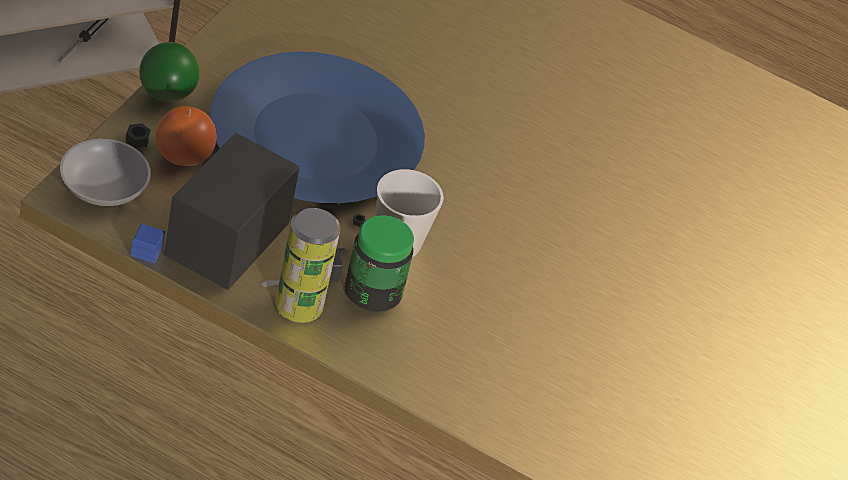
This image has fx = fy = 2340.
**Question:** Please compare the point at (122, 81) and the cup at pixel (410, 201) and say which is nearer to the camera. Answer in a sentence.
**Answer:** Depth-wise, of the point at (122, 81) and the cup at pixel (410, 201), the nearer is the cup at pixel (410, 201).

**Question:** Give me the range from the camera to the point at (103, 77). Answer in a sentence.
**Answer:** From the lens, the point at (103, 77) is about 4.02 m away.

**Question:** How far is the point at (100, 106) from me, looking through this camera? Answer in a sentence.
**Answer:** The point at (100, 106) sits 3.97 m from the camera.

**Question:** i need the depth for the can at pixel (307, 265)
Answer in a sentence.
**Answer:** The can at pixel (307, 265) has a depth from the camera of 2.49 m.

**Question:** Need depth of the block at pixel (148, 243) from the camera. Answer in a sentence.
**Answer:** Looking through the camera, the block at pixel (148, 243) is about 2.56 m away.

**Question:** does the ball at pixel (169, 72) exceed 2 m in distance from the camera
Yes or no?
**Answer:** yes

